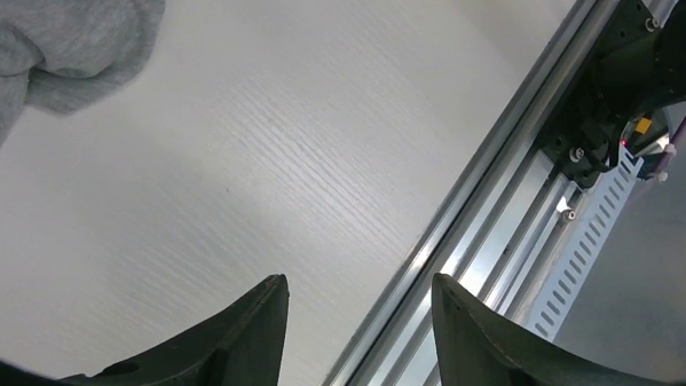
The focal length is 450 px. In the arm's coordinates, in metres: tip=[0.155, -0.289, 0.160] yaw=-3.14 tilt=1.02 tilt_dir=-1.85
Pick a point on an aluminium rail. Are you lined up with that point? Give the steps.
Aluminium rail: at (487, 217)
Spot straight below the gripper: (264, 276)
Offset right in the picture ≈ 0.180 m
Offset up in the picture ≈ 0.047 m
Picture right, in the arm's axes = (cos(yaw), sin(yaw)) = (cos(-3.14), sin(-3.14)) = (-1.000, -0.002)
Picture up, in the arm's axes = (-sin(yaw), cos(yaw)) = (0.002, -1.000)
Move = offset right * picture right + offset up * picture up = 0.180 * (-1.000, -0.002) + 0.047 * (0.002, -1.000) = (-0.180, -0.047) m
Goal = tip + move = (0.155, -0.289) + (-0.180, -0.047) = (-0.025, -0.336) m
Length of the move = sqrt((-0.180)^2 + (-0.047)^2) = 0.186 m
Lined up (within 0.02 m)? 0.186 >= 0.02, so no
